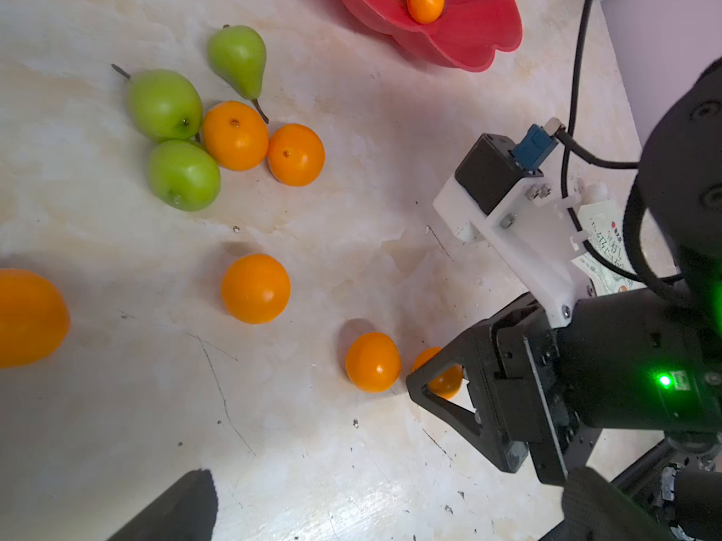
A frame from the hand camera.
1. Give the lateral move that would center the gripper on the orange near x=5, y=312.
left 126 mm
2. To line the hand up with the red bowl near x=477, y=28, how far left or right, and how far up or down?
right 90 mm, up 131 mm
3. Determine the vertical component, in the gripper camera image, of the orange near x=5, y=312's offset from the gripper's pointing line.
up 24 mm
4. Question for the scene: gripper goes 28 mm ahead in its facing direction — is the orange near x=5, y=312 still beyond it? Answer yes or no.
yes
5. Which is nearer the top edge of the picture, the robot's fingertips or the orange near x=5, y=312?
the orange near x=5, y=312
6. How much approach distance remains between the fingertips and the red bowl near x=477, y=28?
about 341 mm
